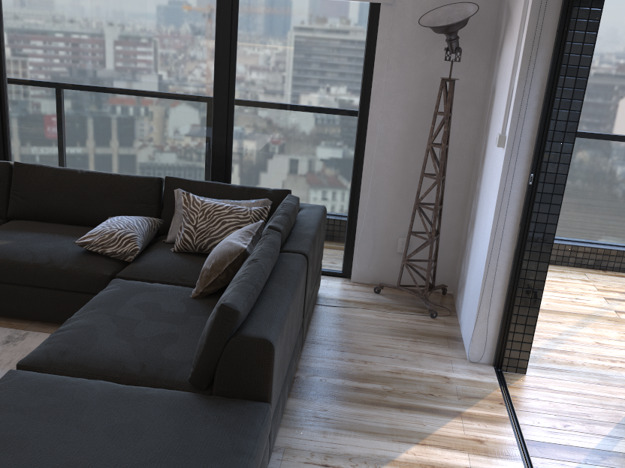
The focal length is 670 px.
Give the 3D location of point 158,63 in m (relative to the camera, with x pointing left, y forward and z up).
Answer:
(1.00, 4.37, 1.11)

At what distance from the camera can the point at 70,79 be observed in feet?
14.6

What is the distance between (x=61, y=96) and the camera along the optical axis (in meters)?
4.50

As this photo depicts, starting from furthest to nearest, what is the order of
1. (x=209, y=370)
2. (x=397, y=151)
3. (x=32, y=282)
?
(x=397, y=151)
(x=32, y=282)
(x=209, y=370)

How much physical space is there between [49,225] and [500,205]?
2.62 m

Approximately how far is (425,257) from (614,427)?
5.48 ft

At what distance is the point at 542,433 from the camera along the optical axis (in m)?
3.01

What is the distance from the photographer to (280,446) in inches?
106

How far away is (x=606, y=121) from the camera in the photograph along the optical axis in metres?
37.9

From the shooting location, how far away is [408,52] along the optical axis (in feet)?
13.4

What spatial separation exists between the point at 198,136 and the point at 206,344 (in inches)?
94.4

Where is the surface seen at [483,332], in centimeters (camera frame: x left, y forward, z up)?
(-90, 350, -52)

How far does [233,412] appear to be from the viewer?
225 centimetres

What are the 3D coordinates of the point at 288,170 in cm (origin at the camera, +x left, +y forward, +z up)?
(16, 447, 42)

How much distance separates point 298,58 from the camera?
14.0 feet

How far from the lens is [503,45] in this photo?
3.64m

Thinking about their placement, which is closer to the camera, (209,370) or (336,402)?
(209,370)

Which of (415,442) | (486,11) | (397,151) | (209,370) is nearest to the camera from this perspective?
(209,370)

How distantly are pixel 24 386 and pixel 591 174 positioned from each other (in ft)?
14.7

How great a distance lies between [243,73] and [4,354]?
2237mm

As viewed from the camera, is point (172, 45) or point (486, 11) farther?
point (172, 45)

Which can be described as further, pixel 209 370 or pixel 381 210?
pixel 381 210

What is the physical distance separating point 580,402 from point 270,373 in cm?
179
